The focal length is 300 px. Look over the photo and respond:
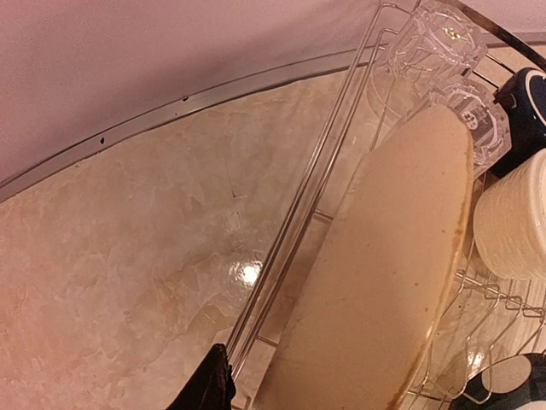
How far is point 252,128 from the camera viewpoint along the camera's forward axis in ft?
0.913

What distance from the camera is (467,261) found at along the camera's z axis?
249mm

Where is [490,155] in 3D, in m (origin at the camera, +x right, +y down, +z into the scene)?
(0.136, -0.032, 0.155)

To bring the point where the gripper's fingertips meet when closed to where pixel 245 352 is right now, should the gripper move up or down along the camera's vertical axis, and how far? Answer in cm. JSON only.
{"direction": "down", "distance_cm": 7.2}

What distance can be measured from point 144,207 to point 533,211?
1.025ft

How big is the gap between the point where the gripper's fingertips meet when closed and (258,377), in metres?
0.164

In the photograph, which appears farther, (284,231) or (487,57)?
(487,57)

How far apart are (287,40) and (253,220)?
0.597ft

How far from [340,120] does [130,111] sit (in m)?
0.220

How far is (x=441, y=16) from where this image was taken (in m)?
0.180

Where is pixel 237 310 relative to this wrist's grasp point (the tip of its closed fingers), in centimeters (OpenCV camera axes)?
(-3.2, 3.7, 14.6)

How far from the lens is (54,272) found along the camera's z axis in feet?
0.806

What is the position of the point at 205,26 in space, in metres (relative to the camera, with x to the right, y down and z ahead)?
(-0.058, -0.152, 0.221)

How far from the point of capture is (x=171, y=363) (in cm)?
22.9

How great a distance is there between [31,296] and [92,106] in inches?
8.35

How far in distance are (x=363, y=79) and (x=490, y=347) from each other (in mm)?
312

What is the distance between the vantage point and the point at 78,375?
22.2 cm

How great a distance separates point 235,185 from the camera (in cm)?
26.5

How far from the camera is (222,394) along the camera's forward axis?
68mm

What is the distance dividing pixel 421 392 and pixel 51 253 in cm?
38.9

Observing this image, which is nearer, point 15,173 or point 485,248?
point 485,248

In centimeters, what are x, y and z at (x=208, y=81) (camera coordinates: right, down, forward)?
(-6.8, -13.0, 29.2)

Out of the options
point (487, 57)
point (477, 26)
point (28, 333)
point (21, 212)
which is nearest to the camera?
point (477, 26)

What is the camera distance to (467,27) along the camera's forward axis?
17.9 cm

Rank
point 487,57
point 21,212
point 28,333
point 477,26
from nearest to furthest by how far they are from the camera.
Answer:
point 477,26 → point 28,333 → point 21,212 → point 487,57

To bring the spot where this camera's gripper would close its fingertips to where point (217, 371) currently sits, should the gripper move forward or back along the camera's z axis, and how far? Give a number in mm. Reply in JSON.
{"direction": "back", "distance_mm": 20}

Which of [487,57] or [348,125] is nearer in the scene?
[348,125]
